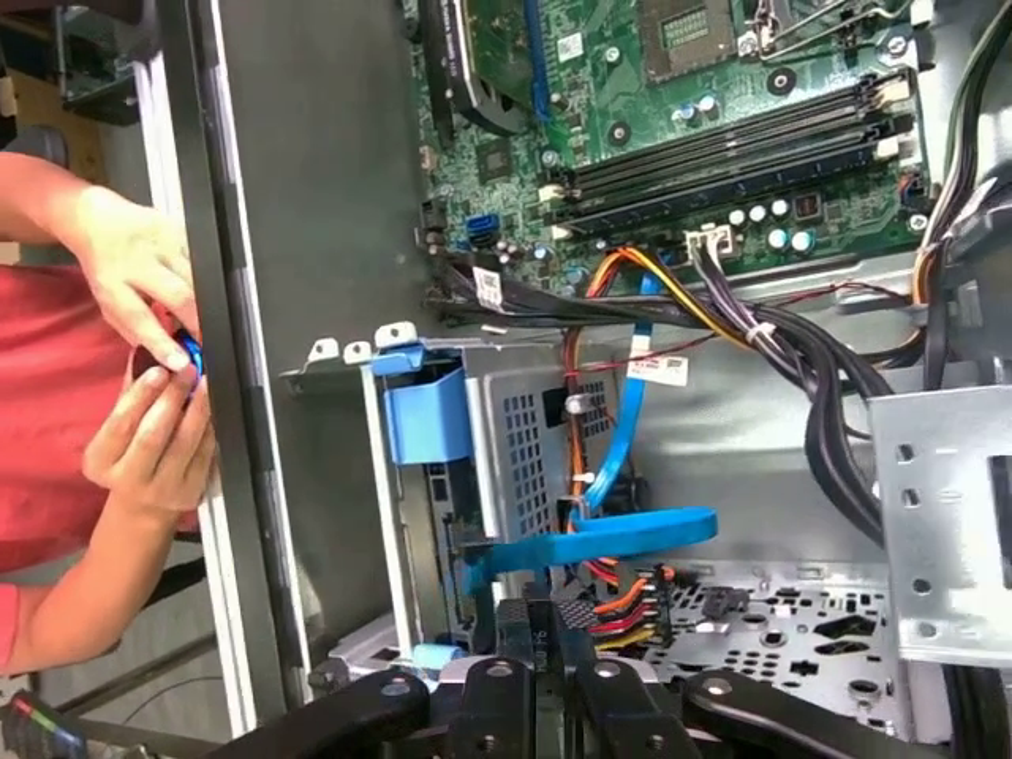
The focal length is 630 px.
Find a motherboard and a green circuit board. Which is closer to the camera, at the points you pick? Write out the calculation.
Motherboard: at (747, 130), depth ≈ 27.7 cm
Green circuit board: at (617, 78), depth ≈ 30.9 cm
Comparison: 27.7 < 30.9
Answer: motherboard
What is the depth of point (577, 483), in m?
0.270
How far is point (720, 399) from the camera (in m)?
0.314
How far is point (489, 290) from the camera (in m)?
0.273
